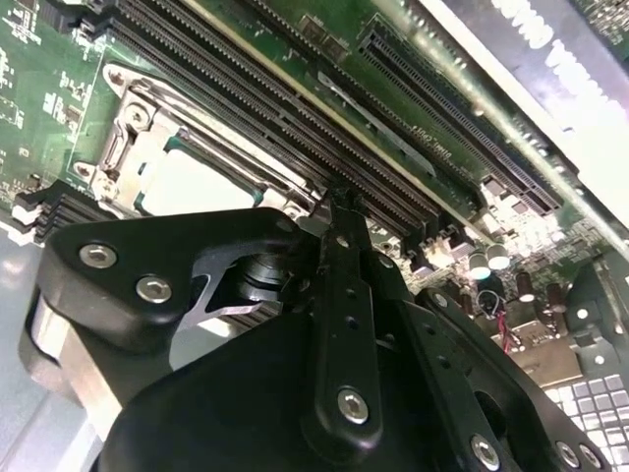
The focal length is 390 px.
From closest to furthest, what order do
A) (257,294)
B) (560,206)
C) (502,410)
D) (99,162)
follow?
1. (502,410)
2. (257,294)
3. (560,206)
4. (99,162)

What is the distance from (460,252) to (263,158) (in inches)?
3.25

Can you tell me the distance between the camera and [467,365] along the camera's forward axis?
0.098 metres

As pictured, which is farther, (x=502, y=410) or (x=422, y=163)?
(x=422, y=163)

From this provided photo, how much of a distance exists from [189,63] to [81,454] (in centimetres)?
17.5

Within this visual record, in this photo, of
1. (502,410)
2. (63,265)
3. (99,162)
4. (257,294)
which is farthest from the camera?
(99,162)

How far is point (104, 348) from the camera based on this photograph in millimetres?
68

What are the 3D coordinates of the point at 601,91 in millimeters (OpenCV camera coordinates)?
(38, -19, 50)

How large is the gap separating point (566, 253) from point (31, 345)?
0.182 metres

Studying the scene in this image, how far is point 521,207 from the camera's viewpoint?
0.484ft

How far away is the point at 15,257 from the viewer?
7.77 inches

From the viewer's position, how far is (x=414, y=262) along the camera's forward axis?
157 millimetres

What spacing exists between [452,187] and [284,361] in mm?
98

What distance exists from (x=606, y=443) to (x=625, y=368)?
0.096 feet

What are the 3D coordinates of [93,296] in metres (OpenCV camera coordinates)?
(-0.037, 0.011, 0.065)

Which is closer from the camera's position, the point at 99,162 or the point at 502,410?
the point at 502,410

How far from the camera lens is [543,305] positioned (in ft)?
0.578

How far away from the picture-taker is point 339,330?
0.077 metres

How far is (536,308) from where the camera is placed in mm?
174

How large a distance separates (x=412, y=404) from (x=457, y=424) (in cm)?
1.1

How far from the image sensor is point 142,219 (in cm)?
8.5

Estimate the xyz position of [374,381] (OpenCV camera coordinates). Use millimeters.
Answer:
(11, 26, 69)

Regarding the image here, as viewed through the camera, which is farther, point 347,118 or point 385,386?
point 347,118
